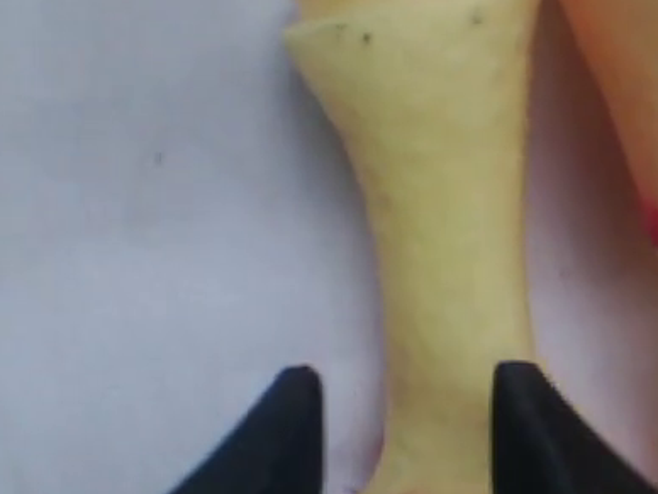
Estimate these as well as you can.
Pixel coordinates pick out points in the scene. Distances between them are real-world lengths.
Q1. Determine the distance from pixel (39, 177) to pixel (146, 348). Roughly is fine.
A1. Straight line: 4 centimetres.

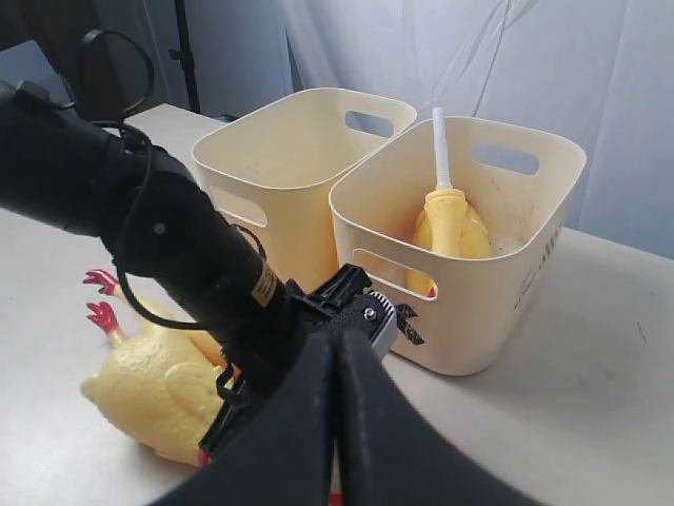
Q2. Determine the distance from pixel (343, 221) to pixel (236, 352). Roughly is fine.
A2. Straight line: 15 centimetres.

